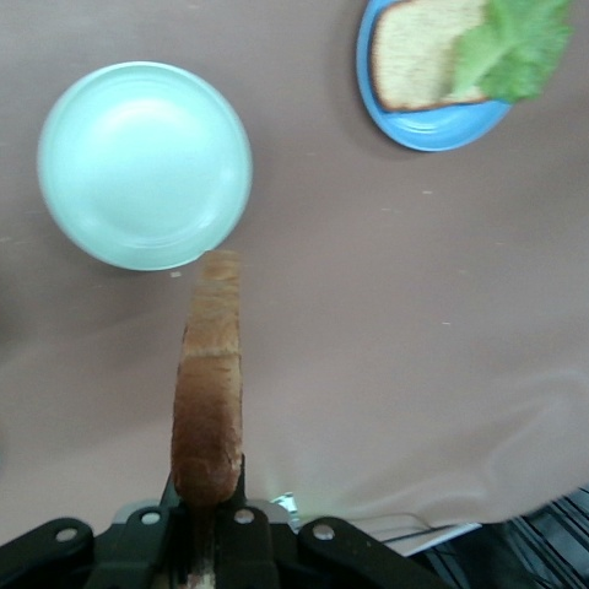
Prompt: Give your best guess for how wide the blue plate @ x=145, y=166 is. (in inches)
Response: 8

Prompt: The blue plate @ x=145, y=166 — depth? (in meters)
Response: 0.47

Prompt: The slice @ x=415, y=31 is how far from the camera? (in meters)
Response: 0.47

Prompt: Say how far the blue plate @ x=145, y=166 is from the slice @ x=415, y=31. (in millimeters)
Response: 300

